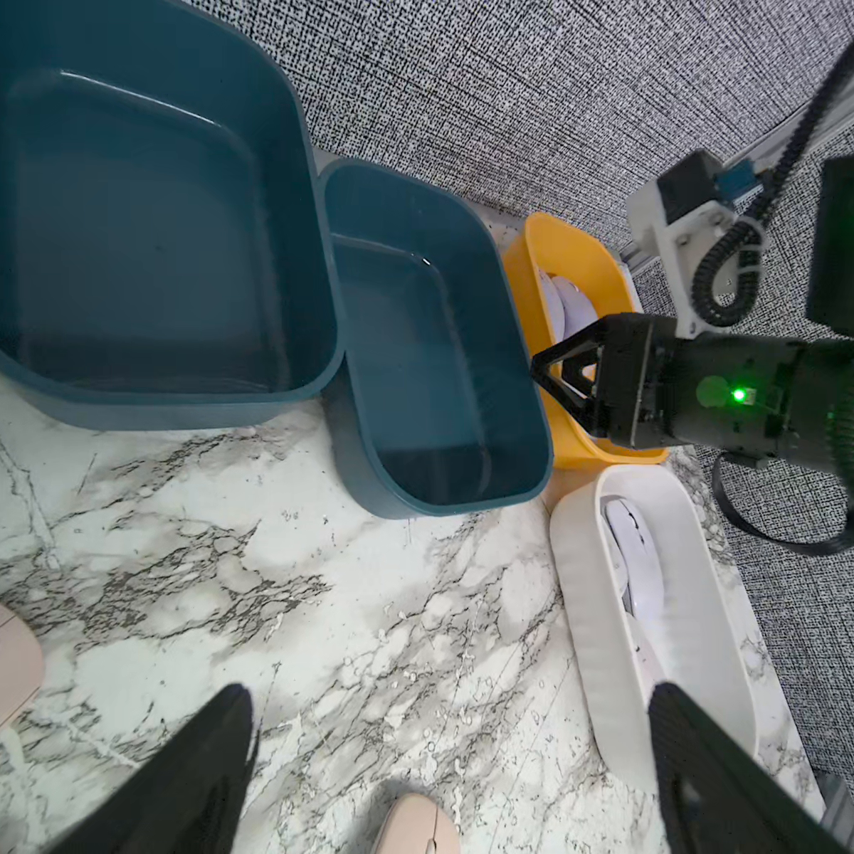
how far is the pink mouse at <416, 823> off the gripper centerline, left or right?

left: 0.013 m

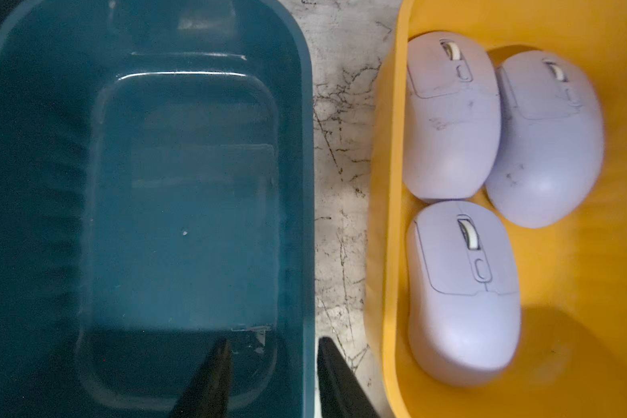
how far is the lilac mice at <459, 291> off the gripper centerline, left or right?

right: 0.103 m

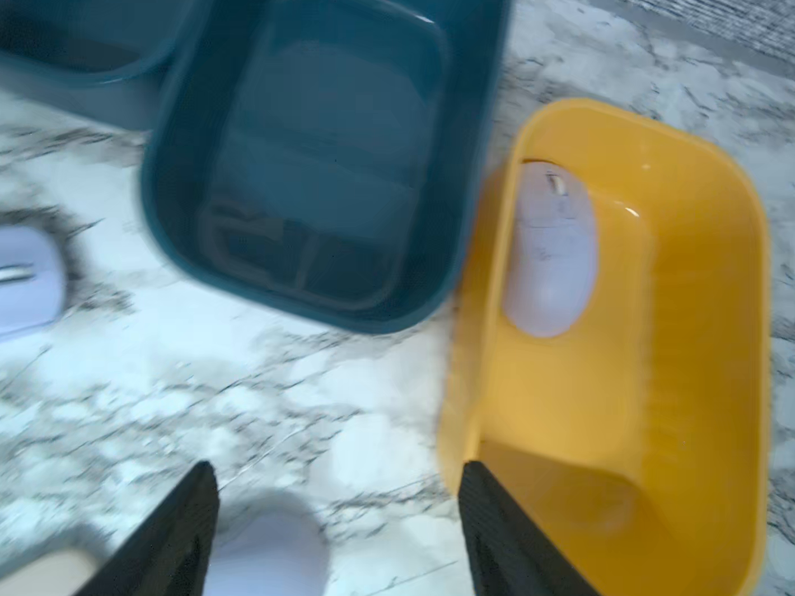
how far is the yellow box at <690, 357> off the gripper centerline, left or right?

right: 0.217 m

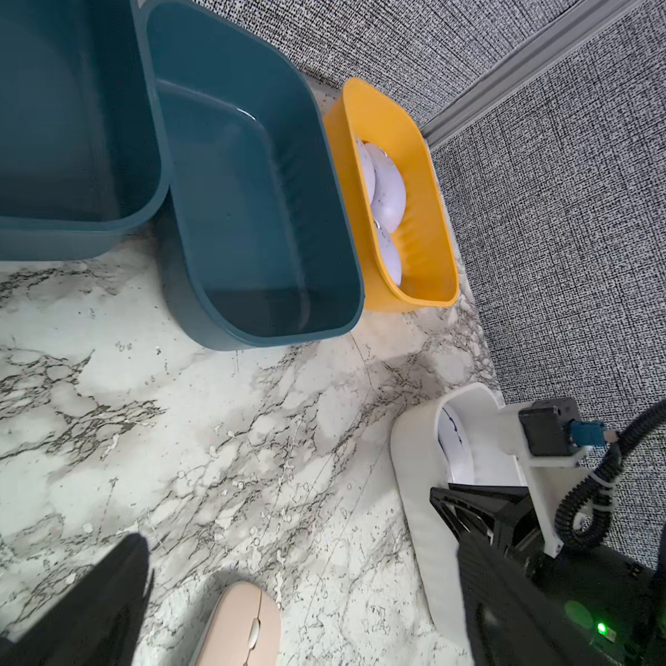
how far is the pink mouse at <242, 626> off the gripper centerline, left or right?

left: 0.034 m

